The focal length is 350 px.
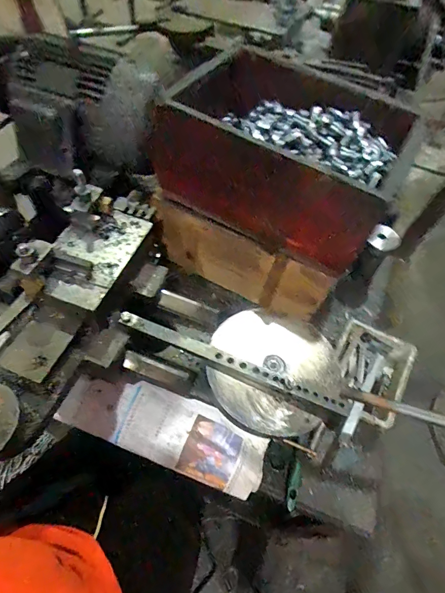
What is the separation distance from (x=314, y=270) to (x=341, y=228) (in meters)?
0.083

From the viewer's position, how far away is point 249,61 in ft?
3.684

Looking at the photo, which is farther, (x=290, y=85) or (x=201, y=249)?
(x=290, y=85)

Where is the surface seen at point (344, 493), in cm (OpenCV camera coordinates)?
(19.1, 30.8, 53.2)

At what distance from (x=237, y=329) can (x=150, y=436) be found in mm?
220

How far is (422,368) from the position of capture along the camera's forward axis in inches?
61.61

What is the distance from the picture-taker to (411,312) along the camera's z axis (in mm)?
1520

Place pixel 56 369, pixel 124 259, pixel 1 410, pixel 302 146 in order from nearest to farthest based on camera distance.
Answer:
pixel 1 410
pixel 56 369
pixel 124 259
pixel 302 146

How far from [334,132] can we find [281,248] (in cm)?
18.9

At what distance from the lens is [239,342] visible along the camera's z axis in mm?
518

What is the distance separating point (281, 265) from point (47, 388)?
414mm

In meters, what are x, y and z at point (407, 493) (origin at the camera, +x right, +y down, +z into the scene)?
(0.709, 0.756, 1.320)

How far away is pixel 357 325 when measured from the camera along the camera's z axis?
0.674 metres

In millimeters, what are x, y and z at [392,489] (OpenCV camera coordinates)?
(656, 749, 1330)

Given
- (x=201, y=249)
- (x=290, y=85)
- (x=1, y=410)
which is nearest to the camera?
(x=1, y=410)

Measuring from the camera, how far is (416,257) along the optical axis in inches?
55.75

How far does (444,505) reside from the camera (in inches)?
49.96

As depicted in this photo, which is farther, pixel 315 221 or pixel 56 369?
pixel 315 221

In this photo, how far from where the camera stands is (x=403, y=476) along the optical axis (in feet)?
4.407

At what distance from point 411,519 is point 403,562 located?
0.510 ft

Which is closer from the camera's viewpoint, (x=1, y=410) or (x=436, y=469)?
(x=1, y=410)

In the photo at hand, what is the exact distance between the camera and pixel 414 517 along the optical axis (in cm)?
129.2

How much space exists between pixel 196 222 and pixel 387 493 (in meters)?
1.313
